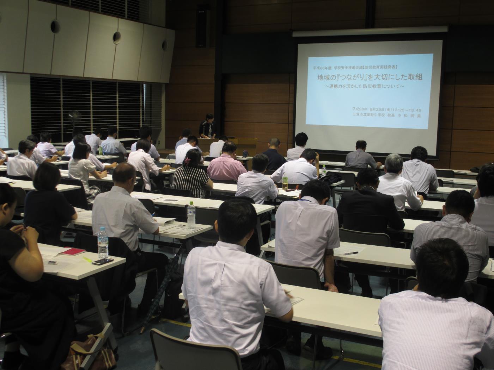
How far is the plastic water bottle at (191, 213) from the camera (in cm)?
434.8
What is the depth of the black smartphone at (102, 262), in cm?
318.2
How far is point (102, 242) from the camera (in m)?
3.254
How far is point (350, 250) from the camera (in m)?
3.658
